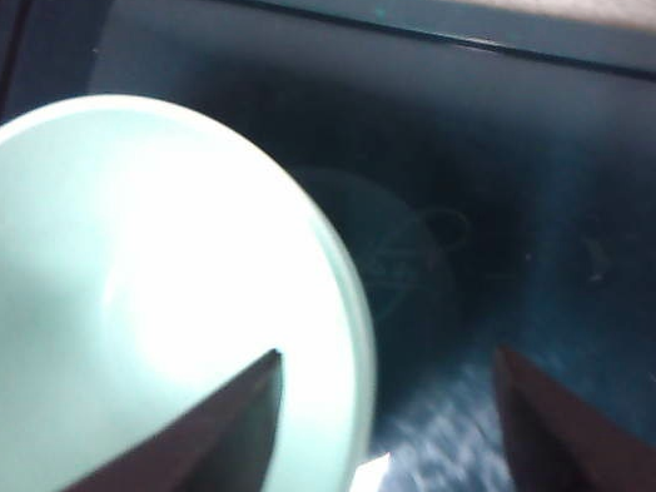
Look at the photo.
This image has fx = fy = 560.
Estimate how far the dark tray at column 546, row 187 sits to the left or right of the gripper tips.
The arm's lateral step to align the jaws with the dark tray is 0.042 meters right.

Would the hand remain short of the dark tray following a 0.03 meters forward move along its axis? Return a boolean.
True

